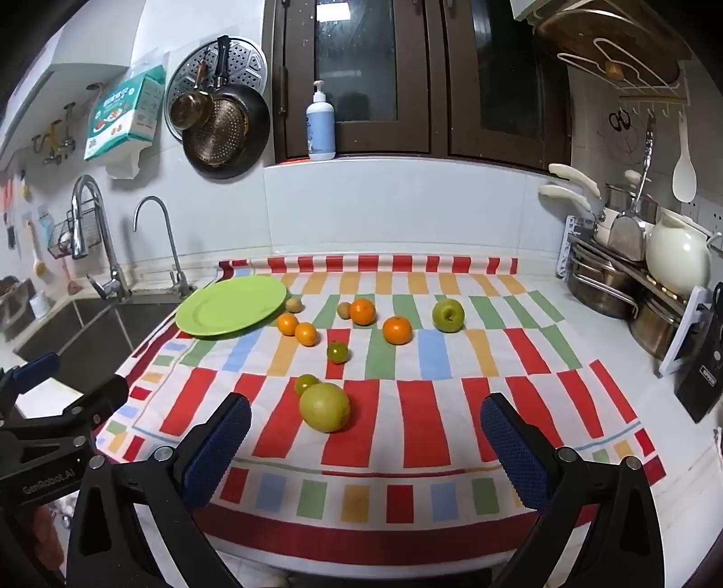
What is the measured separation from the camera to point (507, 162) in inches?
21.65

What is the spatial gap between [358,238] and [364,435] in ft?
1.483

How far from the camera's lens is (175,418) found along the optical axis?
260 mm

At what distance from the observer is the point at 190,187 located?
1.783 feet

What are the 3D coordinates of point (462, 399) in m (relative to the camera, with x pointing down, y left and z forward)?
(0.100, -0.111, 0.293)

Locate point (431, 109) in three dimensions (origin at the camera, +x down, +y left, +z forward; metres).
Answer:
(-0.464, -0.153, 0.505)

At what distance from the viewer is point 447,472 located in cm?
21.5

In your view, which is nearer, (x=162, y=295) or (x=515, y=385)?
(x=515, y=385)

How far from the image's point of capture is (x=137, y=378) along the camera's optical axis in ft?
1.017

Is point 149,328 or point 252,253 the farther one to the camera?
point 252,253

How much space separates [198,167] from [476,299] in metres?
0.669

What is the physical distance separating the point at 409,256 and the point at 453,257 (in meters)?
0.101

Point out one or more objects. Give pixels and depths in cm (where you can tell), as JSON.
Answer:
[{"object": "striped cloth", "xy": [424, 420], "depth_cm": 27.2}, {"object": "green apple", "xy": [448, 315], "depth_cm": 39.8}, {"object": "small green tomato", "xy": [306, 384]}, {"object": "bench", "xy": [623, 357]}, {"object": "green plate", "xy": [225, 308], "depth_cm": 48.4}, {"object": "large yellow-green apple", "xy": [324, 405], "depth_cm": 24.7}]

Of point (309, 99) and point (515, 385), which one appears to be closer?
point (515, 385)

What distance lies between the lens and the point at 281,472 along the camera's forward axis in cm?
21.9

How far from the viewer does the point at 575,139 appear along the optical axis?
1.554ft

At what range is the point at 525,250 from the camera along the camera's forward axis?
1.954ft

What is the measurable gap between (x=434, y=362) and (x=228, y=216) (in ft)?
1.844
